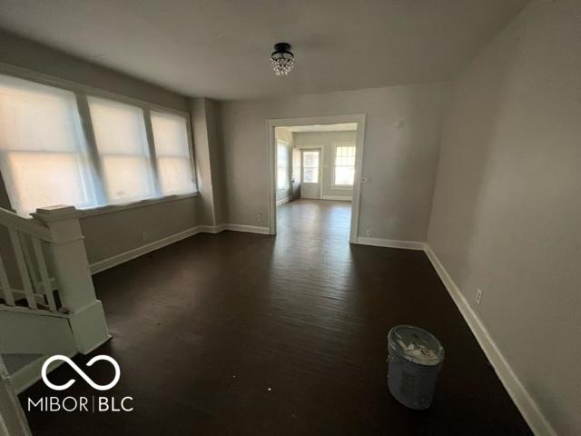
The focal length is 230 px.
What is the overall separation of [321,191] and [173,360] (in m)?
7.54

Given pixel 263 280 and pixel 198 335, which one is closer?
pixel 198 335

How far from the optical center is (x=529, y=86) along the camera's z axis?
57.6 inches

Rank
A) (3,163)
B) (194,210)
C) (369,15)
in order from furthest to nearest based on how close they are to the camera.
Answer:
(194,210)
(3,163)
(369,15)

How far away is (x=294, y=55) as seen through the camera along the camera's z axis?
7.77 ft

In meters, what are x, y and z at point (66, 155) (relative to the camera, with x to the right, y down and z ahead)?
(-2.44, -0.68, 2.50)

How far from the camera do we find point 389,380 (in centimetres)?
140

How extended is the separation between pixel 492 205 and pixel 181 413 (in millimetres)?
2544

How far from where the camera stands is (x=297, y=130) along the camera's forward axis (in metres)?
8.02

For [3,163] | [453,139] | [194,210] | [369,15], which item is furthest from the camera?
[194,210]

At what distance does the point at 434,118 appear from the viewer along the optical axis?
322 centimetres

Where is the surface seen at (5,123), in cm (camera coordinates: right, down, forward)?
(-255, -85, 206)

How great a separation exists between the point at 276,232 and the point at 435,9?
3.67m

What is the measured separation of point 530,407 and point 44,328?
9.49ft

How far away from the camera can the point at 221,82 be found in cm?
313

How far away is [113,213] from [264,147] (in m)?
2.49

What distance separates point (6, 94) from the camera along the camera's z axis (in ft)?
6.75

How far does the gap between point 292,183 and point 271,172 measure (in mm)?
4279

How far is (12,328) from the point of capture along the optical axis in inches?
51.0

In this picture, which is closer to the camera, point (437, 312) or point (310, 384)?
point (310, 384)

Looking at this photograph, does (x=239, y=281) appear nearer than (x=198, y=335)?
No

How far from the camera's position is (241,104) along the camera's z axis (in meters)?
4.09

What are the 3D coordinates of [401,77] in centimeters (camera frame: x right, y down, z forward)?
(145, -182, 298)
